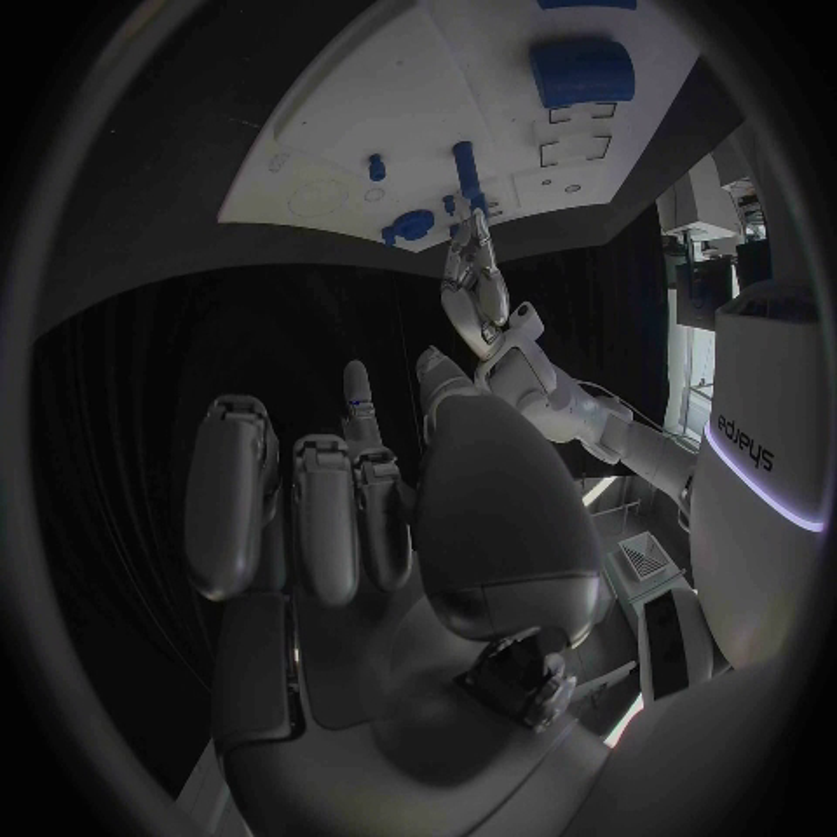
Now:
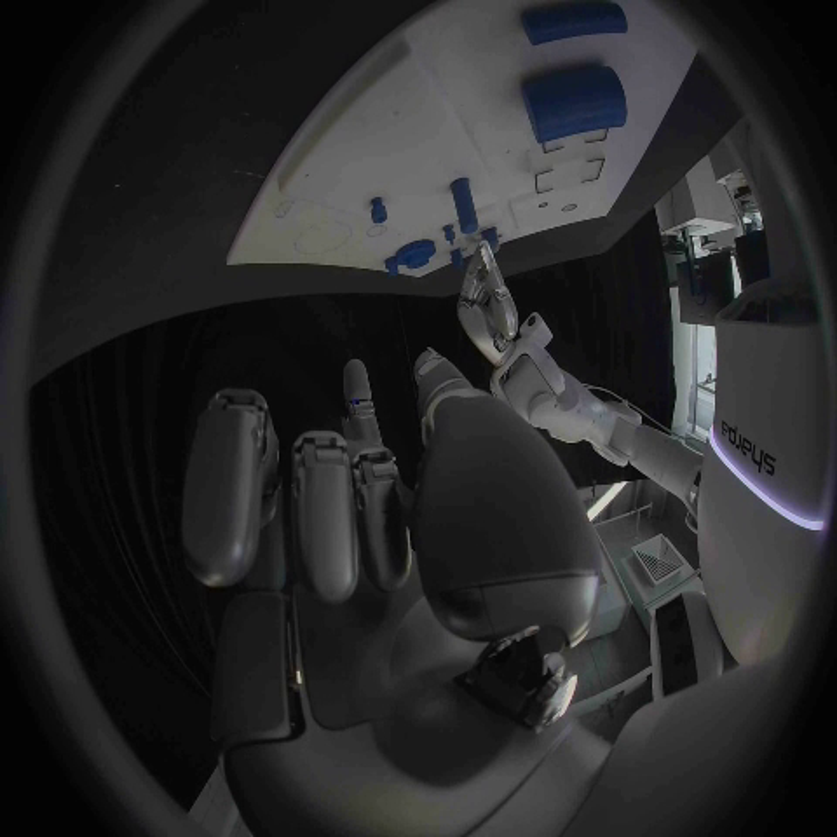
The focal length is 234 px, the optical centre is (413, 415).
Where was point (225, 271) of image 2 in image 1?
[216, 230]
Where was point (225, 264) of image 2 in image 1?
[216, 222]
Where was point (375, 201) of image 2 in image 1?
[374, 158]
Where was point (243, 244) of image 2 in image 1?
[235, 201]
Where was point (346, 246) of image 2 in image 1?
[342, 210]
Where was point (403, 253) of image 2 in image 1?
[401, 223]
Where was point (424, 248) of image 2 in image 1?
[423, 219]
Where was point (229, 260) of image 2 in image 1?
[220, 218]
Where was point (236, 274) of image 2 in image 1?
[227, 235]
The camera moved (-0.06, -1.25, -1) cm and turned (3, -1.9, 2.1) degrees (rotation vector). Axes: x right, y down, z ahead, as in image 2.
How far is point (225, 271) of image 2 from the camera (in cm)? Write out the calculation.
Same point in image 1: (216, 230)
Lens distortion: too large to triangulate
Depth by eye ≈ 18.8 cm
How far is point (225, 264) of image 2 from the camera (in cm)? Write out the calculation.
Same point in image 1: (216, 222)
Lens distortion: too large to triangulate
Depth by eye ≈ 17.8 cm
